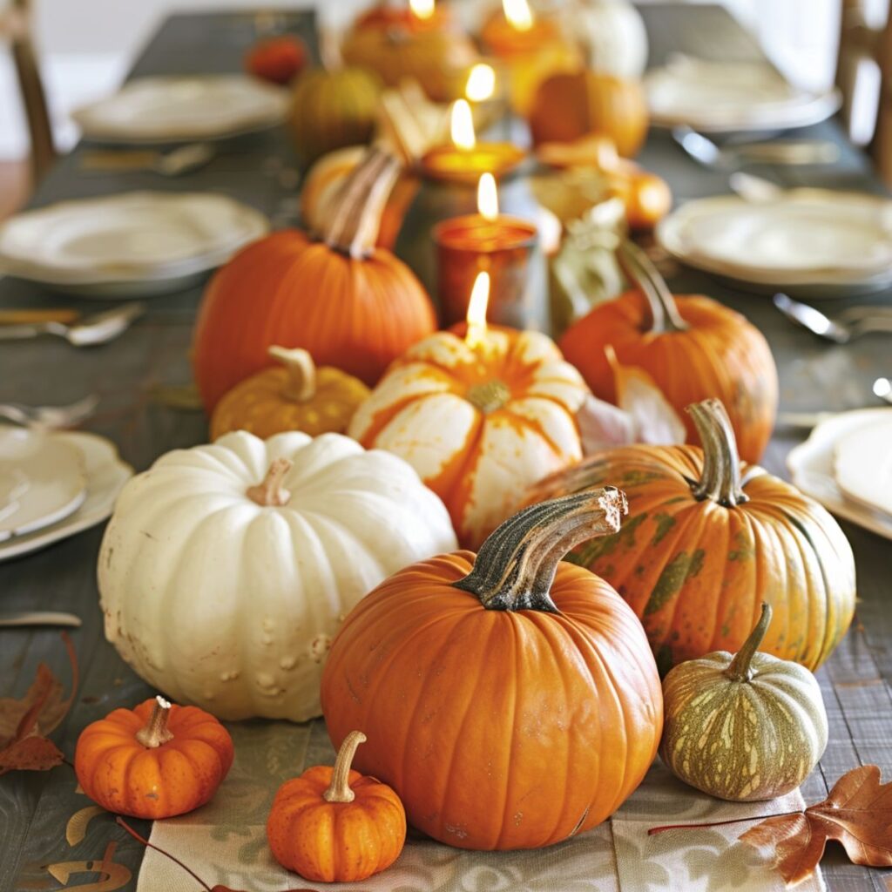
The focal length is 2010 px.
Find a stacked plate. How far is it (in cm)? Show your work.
Location: (731, 98)
Edges: (645, 87), (838, 107)
Apparent size = √((838 − 645)² + (107 − 87)²) = 194 px
Real size ≈ 23.2 cm
Distance from the camera = focal length × real size / apparent size = 2010 × 23.2 / 194 = 240.4 cm
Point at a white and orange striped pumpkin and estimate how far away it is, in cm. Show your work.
Location: (478, 420)
Edges: (349, 435), (582, 406)
Apparent size = √((582 − 349)² + (435 − 406)²) = 235 px
Real size ≈ 16.5 cm
Distance from the camera = focal length × real size / apparent size = 2010 × 16.5 / 235 = 141.1 cm
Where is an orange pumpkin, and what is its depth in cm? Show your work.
Location: (502, 685)
Edges: (421, 830), (611, 488)
Apparent size = √((611 − 421)² + (830 − 488)²) = 391 px
Real size ≈ 23.3 cm
Distance from the camera = focal length × real size / apparent size = 2010 × 23.3 / 391 = 119.8 cm
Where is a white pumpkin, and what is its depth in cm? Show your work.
Location: (256, 564)
Edges: (114, 645), (414, 474)
Apparent size = √((414 − 114)² + (645 − 474)²) = 345 px
Real size ≈ 22.5 cm
Distance from the camera = focal length × real size / apparent size = 2010 × 22.5 / 345 = 131.1 cm
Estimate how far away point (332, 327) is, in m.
1.580
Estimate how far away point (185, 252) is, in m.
1.928
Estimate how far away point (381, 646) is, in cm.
120.7
